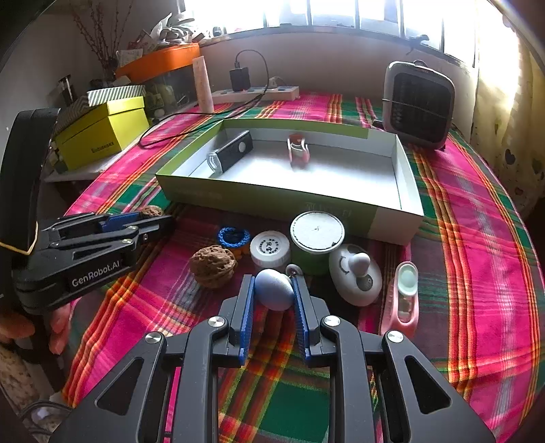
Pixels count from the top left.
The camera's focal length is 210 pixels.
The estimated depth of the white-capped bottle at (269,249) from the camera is 14 centimetres.
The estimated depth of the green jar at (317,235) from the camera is 13 centimetres.
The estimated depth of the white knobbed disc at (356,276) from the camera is 12 centimetres.
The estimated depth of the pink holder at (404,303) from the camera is 10 centimetres.
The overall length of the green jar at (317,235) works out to 4 centimetres.
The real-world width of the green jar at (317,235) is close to 3 centimetres.
